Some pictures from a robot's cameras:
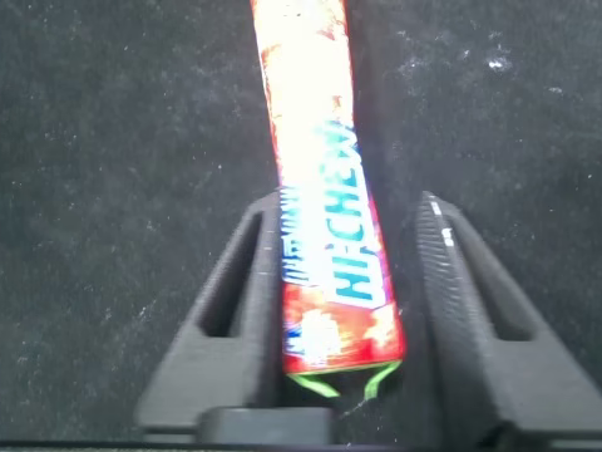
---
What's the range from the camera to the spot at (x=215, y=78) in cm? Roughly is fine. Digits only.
14
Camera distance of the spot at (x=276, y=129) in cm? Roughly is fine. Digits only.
11
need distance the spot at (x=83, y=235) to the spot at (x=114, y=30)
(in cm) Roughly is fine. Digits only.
7
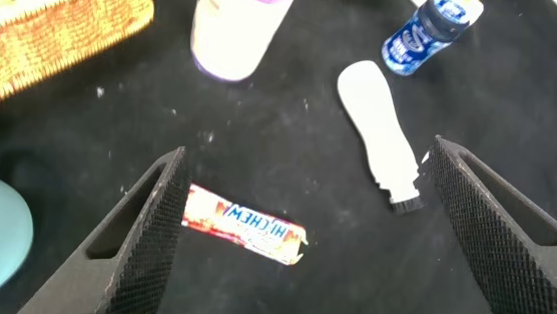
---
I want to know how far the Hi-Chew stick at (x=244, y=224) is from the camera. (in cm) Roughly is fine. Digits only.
24
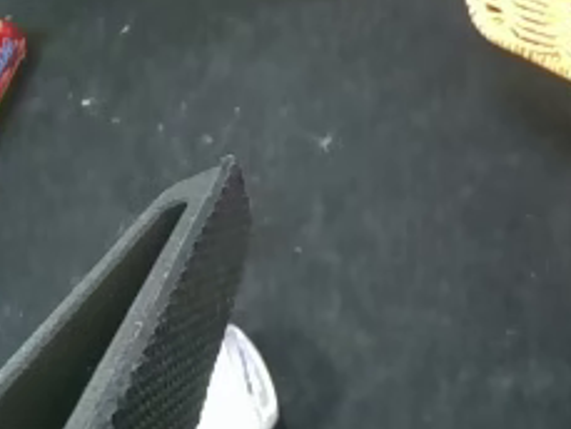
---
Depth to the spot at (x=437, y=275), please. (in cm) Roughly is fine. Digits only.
27
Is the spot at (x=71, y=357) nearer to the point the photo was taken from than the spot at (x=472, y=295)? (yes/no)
Yes.
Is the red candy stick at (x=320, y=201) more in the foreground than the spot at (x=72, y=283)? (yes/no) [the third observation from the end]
Yes.
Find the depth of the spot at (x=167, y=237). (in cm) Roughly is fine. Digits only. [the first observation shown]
12
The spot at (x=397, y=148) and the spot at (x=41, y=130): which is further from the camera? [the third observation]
spot at (x=41, y=130)
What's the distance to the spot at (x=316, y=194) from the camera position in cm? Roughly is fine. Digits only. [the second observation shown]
29
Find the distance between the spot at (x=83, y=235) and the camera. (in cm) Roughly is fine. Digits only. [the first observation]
13
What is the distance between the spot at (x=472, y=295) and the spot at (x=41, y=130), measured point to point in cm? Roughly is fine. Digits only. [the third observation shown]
21
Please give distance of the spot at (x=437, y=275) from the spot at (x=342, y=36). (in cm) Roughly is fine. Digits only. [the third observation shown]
12
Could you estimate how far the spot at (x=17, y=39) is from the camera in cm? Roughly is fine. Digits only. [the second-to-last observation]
20
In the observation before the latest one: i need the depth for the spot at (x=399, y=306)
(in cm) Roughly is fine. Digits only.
28
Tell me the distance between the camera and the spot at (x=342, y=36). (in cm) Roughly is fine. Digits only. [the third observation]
33
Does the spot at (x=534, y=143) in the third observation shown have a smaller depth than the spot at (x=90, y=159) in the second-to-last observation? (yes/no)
No.
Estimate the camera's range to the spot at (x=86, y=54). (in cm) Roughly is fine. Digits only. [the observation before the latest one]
26
